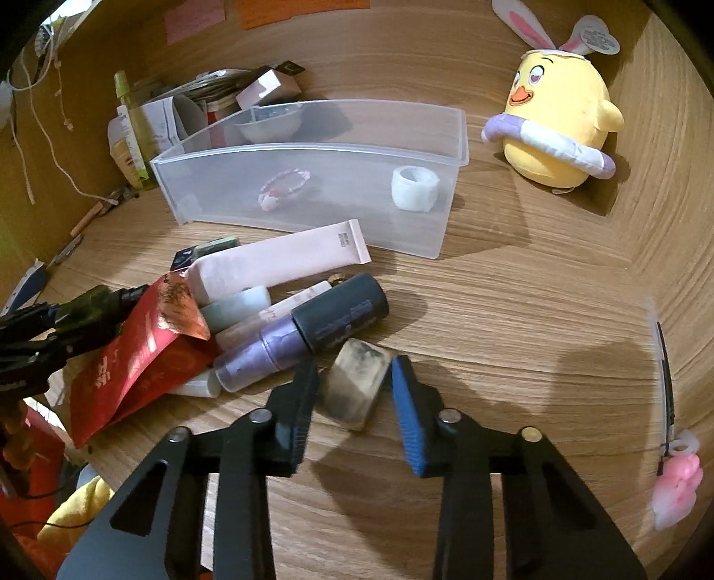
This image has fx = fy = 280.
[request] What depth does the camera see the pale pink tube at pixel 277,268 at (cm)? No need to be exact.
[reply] It's 16 cm away.
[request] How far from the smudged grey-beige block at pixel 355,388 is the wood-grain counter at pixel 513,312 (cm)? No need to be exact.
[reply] About 11 cm apart.
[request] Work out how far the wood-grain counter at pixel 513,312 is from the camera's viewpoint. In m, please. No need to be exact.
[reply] About 0.15 m.
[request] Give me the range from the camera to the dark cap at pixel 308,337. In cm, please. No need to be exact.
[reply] Around 12 cm.
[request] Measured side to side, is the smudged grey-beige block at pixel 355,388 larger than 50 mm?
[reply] no
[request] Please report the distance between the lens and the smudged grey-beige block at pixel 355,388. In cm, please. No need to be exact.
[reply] Approximately 11 cm.
